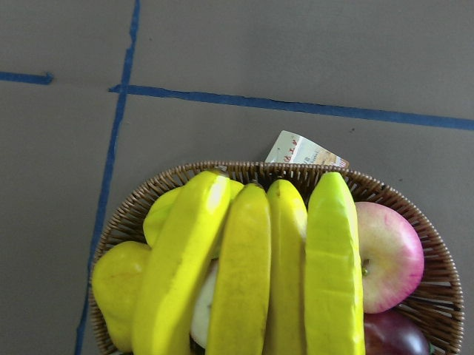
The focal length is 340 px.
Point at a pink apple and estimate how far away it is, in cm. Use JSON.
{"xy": [392, 259], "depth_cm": 24.1}
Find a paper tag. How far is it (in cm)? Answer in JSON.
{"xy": [292, 148], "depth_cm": 33.4}
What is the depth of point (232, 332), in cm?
22.4
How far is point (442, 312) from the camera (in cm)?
27.8
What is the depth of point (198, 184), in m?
0.244
